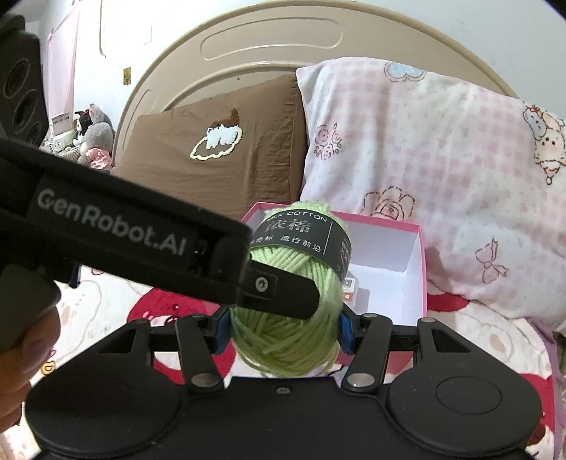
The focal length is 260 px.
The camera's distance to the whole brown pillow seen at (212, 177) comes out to 56 centimetres.
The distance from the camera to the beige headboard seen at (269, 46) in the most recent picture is 50 centimetres.
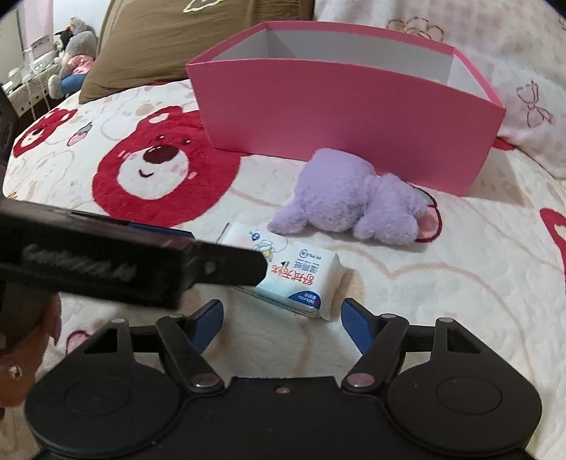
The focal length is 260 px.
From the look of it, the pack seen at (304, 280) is 16 centimetres from the camera.
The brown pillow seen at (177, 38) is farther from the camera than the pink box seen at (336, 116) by 19 centimetres.
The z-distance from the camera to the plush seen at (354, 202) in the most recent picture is 18 centimetres.
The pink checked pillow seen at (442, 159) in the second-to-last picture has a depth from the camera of 36 centimetres.
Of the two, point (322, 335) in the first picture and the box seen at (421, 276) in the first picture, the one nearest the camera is point (322, 335) in the first picture.
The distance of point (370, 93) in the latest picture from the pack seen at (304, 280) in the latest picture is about 15 centimetres.
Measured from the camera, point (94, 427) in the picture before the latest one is 3 centimetres away.
